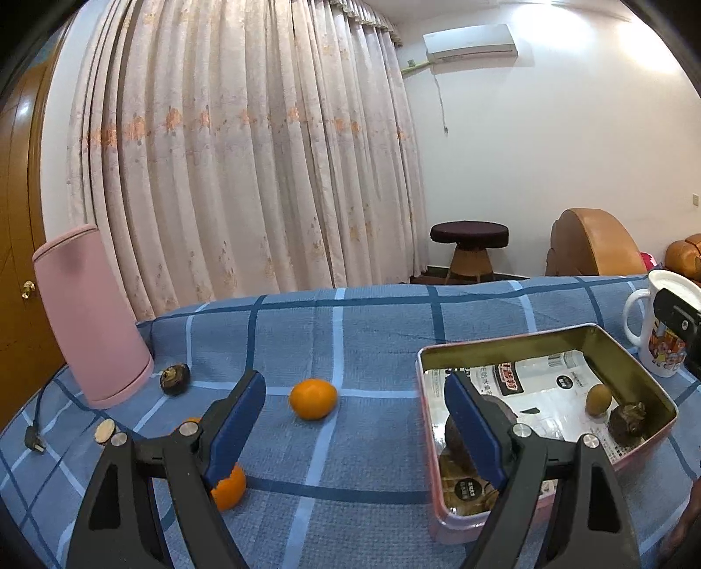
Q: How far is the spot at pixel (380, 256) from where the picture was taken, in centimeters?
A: That's 200.8 cm.
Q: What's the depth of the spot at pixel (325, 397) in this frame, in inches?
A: Around 8.5 in.
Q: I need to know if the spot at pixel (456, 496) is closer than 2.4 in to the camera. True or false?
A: False.
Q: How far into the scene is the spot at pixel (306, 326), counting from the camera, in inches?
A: Estimated at 11.6 in.
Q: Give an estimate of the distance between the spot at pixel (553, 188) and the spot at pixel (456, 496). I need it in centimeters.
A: Around 247.3 cm, point to point.
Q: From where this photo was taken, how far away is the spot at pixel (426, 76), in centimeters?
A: The camera is 177.9 cm from the spot at pixel (426, 76).
